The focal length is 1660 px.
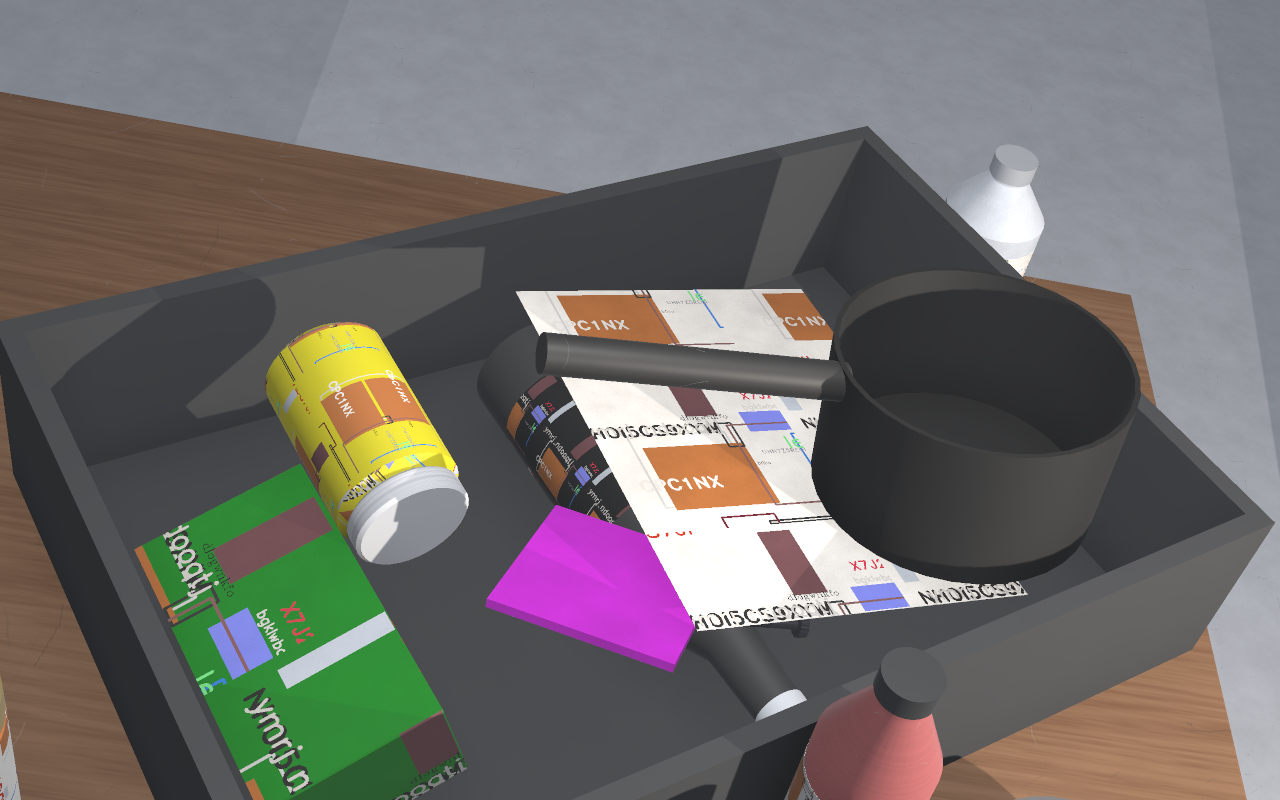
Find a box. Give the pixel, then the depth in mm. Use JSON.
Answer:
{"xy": [298, 651], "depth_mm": 820}

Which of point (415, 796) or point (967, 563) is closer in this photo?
point (415, 796)

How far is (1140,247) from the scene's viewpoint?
2712 mm

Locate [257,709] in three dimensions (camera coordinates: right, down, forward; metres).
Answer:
(-0.185, 0.150, 0.803)

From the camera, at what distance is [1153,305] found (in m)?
2.60

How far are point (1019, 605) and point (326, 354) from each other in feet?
1.49

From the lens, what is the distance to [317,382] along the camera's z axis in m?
0.87

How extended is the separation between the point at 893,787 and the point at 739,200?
1.632 feet

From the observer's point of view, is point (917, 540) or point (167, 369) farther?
point (167, 369)

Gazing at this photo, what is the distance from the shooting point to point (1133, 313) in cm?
126.9

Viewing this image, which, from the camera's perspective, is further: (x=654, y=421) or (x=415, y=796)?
(x=654, y=421)

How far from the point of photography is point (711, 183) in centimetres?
110.5

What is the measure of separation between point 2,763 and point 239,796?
12.3 cm

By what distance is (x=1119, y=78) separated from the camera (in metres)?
3.09

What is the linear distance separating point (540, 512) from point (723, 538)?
155mm

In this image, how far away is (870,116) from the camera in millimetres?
2854

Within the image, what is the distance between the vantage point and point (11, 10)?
264.6 centimetres

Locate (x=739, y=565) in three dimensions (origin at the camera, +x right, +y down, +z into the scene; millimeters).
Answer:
(53, 89, 890)
